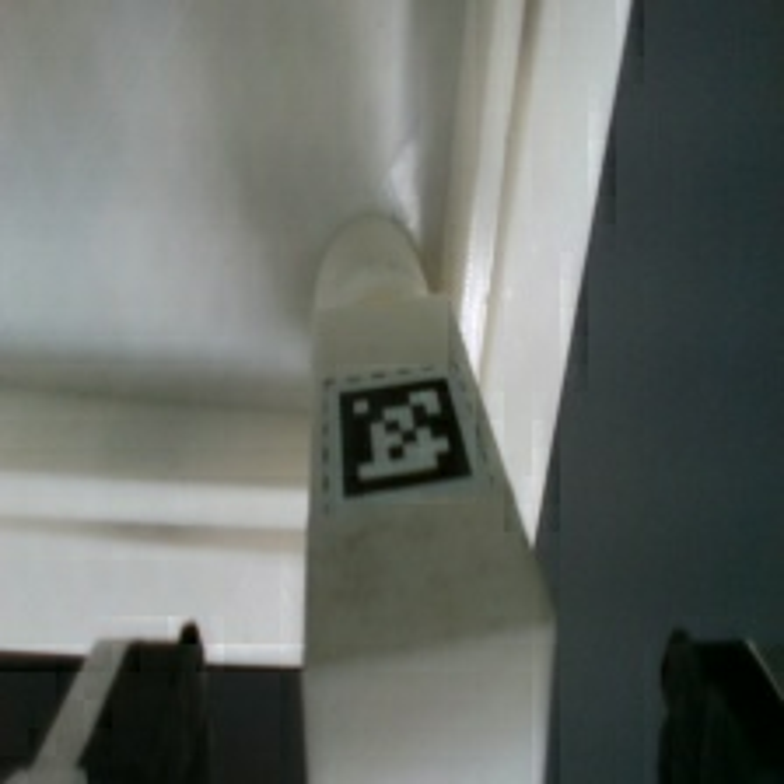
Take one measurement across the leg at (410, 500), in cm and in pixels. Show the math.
Physical size ≈ 3.1 cm
Edge pixels: (309, 500), (512, 500)
Size in pixels = 512 - 309 = 203 px
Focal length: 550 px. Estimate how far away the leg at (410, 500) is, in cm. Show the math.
Depth = focal length · physical size / size in pixels = 550 · 3.1 / 203 = 8.4 cm
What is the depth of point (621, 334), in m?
0.177
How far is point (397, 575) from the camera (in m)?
0.075
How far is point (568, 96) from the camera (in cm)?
12.7
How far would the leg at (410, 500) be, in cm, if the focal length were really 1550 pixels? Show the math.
Depth = focal length · physical size / size in pixels = 1550 · 3.1 / 203 = 23.7 cm
